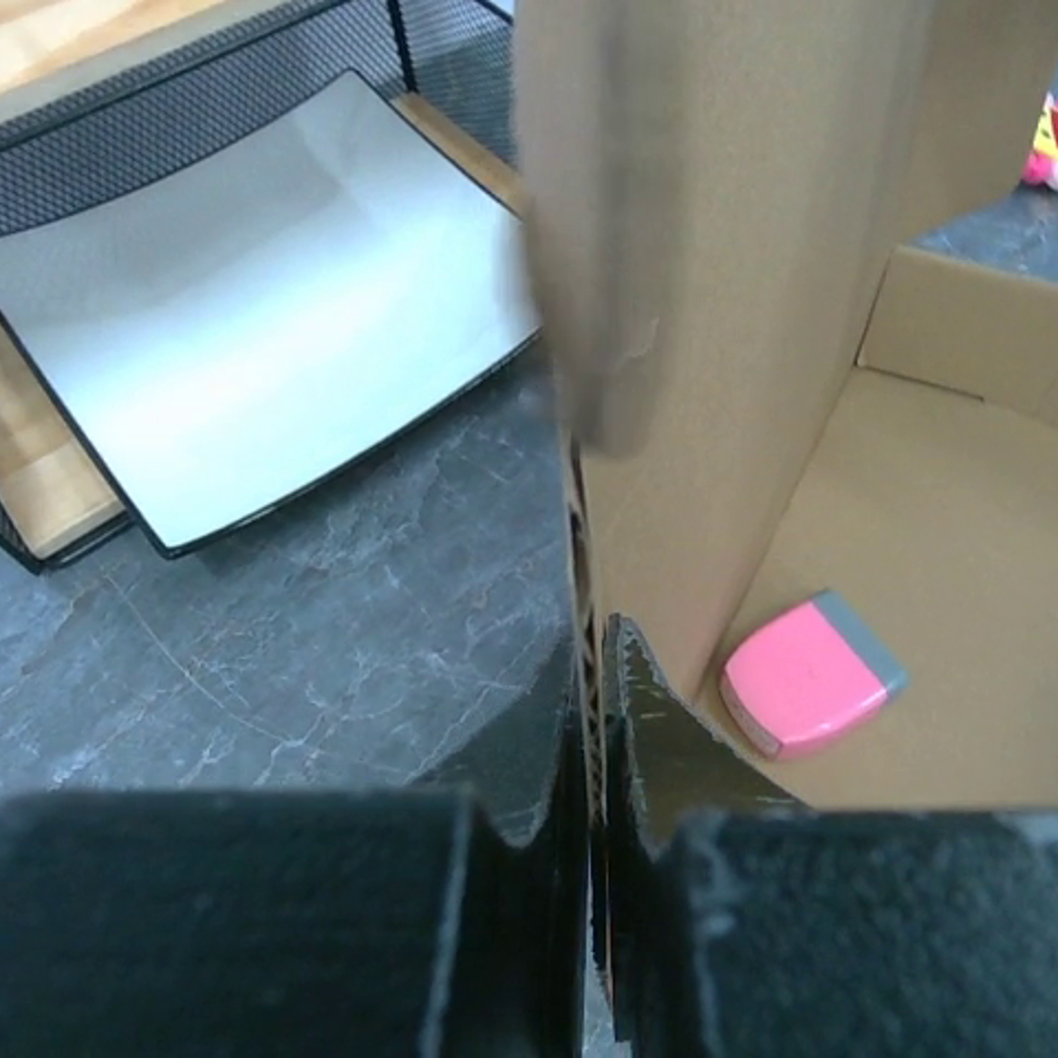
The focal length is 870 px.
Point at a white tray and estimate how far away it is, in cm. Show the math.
Position in the image: (241, 320)
Opposite edges: (61, 409), (467, 178)
Span in pixels = √((467 - 61)² + (409 - 178)²) = 467 px
Real span ≈ 21.1 cm
Depth = focal length × real span / span in pixels = 870 × 21.1 / 467 = 39.3 cm
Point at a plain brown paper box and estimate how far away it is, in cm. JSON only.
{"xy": [1045, 479], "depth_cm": 36.2}
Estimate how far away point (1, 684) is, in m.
0.33
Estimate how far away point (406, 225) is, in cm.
41.4
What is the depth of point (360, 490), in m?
0.37
